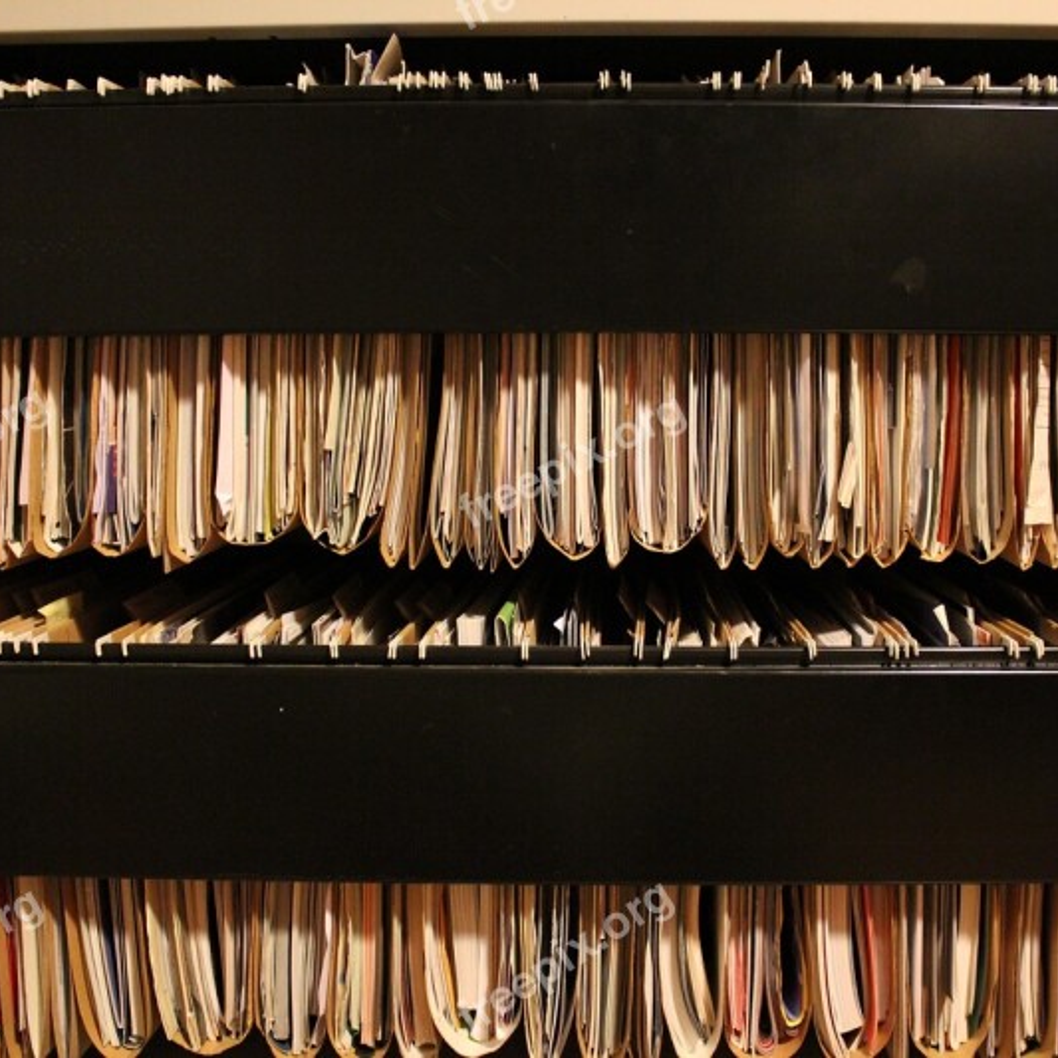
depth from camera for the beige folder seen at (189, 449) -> 19.5 in
